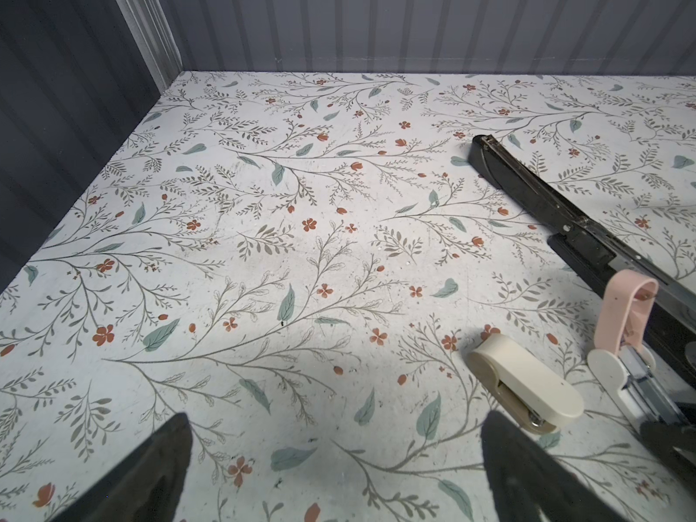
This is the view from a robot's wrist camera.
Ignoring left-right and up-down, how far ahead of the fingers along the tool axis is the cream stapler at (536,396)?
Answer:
Approx. 6.5 cm
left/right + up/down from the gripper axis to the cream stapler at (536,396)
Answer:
12.7 cm right, then 6.5 cm down
